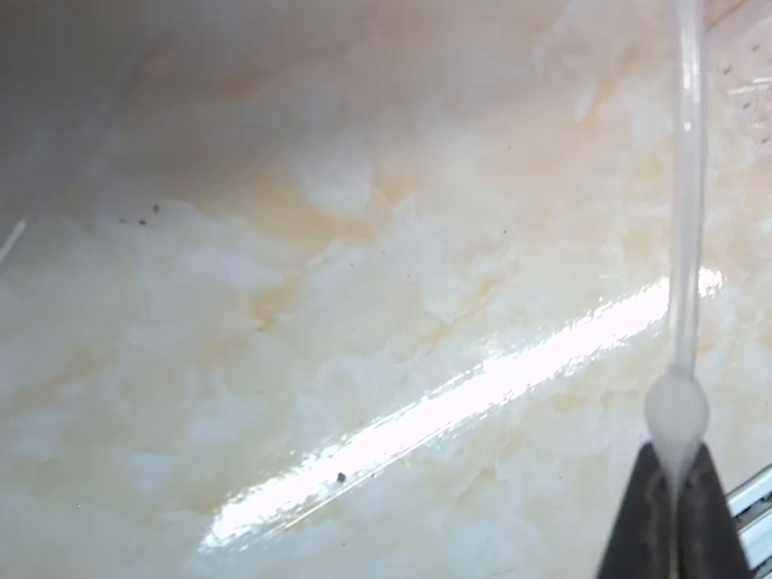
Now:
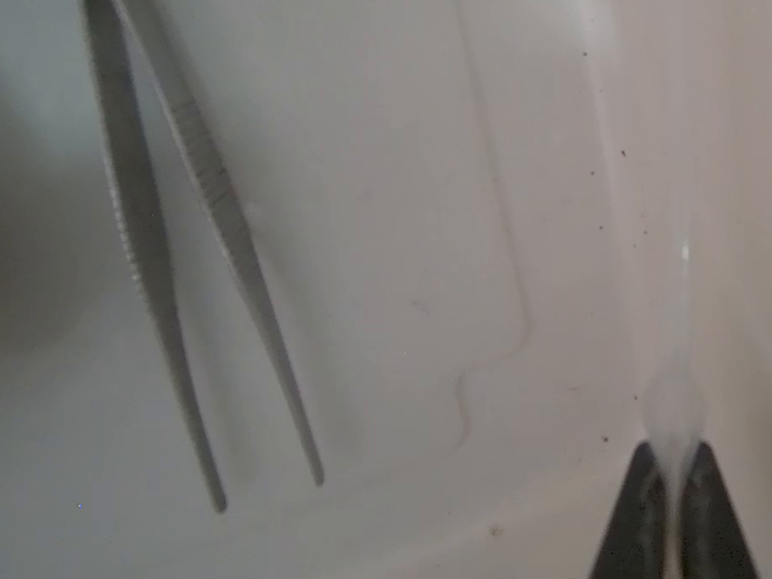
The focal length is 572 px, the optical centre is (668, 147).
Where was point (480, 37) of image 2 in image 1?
out of view
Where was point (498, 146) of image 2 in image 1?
out of view
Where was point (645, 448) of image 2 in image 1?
on the gripper
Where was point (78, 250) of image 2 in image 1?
out of view
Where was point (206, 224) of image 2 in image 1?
out of view
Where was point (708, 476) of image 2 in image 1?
on the gripper
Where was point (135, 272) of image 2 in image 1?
out of view
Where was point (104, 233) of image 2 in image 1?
out of view
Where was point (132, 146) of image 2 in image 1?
out of view
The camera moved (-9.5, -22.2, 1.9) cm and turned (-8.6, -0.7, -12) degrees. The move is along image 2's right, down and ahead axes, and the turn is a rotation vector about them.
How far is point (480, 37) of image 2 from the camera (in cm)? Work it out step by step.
In image 1: out of view, so can't triangulate
Estimated depth ≈ 12.5 cm
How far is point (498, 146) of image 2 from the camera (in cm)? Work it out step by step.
In image 1: out of view, so can't triangulate
Estimated depth ≈ 13.1 cm
